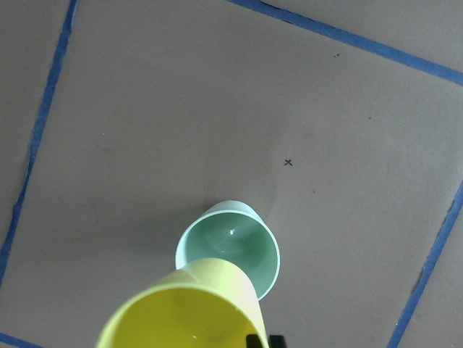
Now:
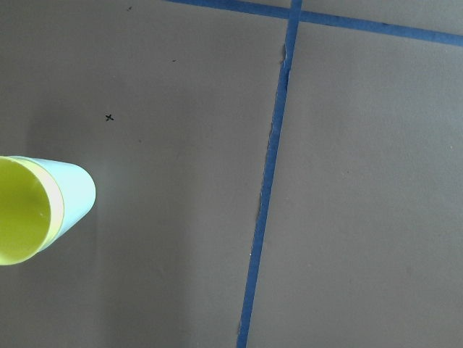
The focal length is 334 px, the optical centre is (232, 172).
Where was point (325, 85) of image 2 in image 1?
out of view
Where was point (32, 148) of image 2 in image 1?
[204, 178]
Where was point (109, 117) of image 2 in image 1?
[288, 161]
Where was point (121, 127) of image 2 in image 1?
[299, 174]
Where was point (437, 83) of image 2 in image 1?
out of view
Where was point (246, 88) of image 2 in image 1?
[436, 160]
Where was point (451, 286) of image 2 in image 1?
out of view
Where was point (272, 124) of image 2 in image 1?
[453, 201]
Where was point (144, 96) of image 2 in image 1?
[330, 147]
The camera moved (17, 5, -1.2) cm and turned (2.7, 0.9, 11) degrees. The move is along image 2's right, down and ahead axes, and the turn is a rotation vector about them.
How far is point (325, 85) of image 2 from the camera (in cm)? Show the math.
In image 1: out of view, so can't triangulate
Depth ≈ 33.2 cm
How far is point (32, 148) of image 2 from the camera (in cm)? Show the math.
In image 1: (204, 178)
Lens distortion: small
With the camera's turn undone = (204, 178) rotated by (-2.7, -0.9, -11) degrees = (202, 199)
Disparity in x = 202 - 32 = 170 px
Pixels from centre = 202 - 232 = -30 px
Depth = (focal length * move right - pixels from centre * move ahead) / disparity = (334 * 17 - (-30) * (-1.2)) / 170 = (5678 - 36) / 170 = 5642 / 170 = 33.2 cm
